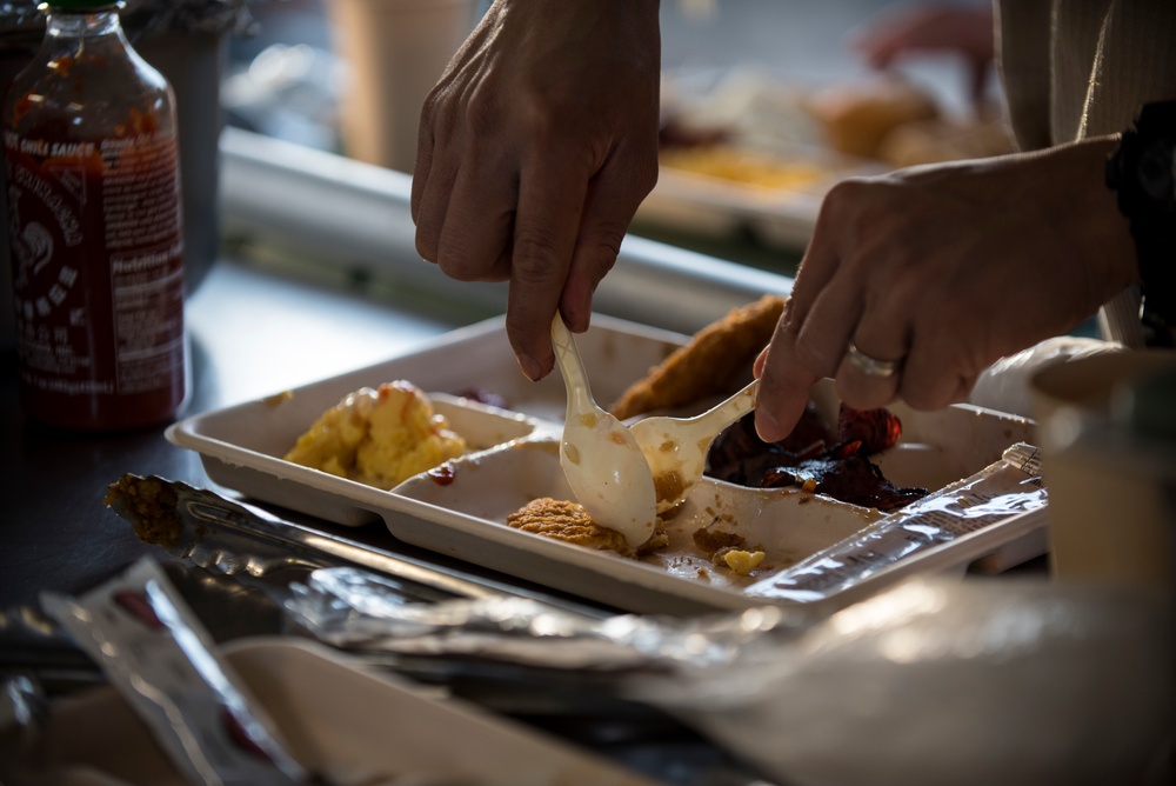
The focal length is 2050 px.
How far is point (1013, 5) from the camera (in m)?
0.84
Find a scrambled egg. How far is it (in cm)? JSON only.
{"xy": [378, 438], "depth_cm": 73.6}
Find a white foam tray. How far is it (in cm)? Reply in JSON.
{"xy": [538, 468], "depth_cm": 73.3}
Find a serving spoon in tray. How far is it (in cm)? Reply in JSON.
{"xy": [601, 454], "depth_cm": 67.9}
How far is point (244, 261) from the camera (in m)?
1.01
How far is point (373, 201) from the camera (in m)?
0.98
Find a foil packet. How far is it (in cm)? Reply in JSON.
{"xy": [919, 530], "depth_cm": 63.5}
